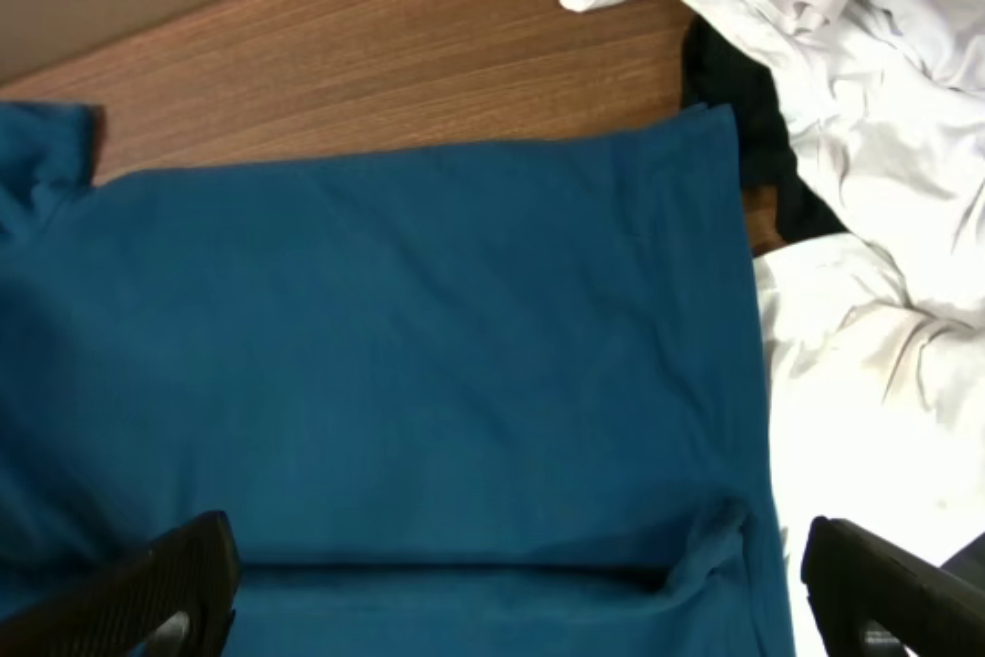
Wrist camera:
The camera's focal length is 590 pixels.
### Is the blue cloth located at (402,353) to the left of the tool center point of the end effector? Yes or no?
Yes.

### From the camera's view, to reach the black garment located at (726,79), which way must the blue cloth located at (402,353) travel horizontally?
right

### is the blue cloth located at (402,353) down or up from the black garment located at (726,79) in the frame
down

### Determine whether a 40 cm forward translation of the gripper moves the fingertips beyond the point level with the blue cloth located at (402,353). Yes or no?
Yes.

